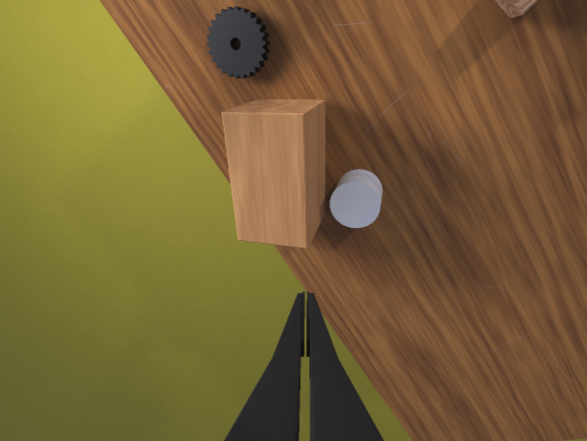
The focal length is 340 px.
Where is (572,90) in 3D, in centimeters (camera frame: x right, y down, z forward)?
(18.1, -8.4, 21.6)

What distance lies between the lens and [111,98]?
3.984 feet

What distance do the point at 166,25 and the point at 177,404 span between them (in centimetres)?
220.5

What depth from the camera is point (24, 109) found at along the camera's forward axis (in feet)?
4.423

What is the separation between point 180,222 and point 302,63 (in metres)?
1.221

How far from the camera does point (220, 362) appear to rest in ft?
5.609

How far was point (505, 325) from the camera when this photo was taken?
304 mm

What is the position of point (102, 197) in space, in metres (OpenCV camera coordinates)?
(-0.803, -0.095, 1.438)

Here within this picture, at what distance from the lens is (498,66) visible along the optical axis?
0.222 m

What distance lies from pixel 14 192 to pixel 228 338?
119.1 centimetres

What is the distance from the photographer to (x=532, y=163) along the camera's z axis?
24.1cm

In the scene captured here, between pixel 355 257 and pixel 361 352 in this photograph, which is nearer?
pixel 355 257

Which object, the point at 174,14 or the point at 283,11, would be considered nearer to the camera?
the point at 283,11

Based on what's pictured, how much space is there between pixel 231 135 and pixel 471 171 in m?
0.181

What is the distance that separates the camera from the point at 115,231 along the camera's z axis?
4.942 feet

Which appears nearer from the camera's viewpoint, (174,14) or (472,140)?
(472,140)

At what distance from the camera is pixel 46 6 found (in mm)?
1131

